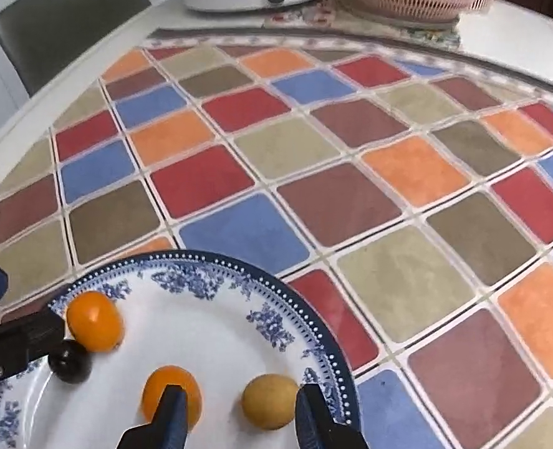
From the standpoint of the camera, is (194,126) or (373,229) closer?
(373,229)

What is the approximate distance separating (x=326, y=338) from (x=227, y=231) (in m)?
0.107

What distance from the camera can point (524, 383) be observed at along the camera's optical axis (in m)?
0.178

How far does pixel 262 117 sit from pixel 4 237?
26.0 centimetres

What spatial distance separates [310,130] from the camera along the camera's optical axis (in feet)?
1.086

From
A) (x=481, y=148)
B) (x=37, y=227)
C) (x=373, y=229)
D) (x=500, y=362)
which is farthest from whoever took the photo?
(x=481, y=148)

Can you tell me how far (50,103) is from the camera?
44.0 cm

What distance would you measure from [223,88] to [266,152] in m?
0.128

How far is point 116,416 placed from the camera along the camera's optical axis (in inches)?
7.02

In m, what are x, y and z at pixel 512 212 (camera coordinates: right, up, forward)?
(0.185, 0.017, 0.262)

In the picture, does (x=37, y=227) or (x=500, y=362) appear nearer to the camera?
(x=500, y=362)

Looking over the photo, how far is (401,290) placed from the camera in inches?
8.81

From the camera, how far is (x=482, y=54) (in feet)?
1.499

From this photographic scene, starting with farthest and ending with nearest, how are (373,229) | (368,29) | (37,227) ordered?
(368,29)
(37,227)
(373,229)

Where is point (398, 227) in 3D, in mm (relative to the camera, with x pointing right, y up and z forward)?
(84, 0, 255)

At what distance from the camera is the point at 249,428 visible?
0.173 metres

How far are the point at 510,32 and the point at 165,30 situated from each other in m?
0.597

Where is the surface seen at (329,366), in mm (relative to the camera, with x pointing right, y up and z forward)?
(27, -70, 182)

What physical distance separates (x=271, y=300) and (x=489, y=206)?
18.7 cm

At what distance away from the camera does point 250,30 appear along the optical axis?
50.9 cm

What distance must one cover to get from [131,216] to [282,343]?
15.9 centimetres

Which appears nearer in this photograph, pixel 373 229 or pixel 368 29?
pixel 373 229

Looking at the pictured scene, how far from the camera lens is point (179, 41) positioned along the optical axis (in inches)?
20.17
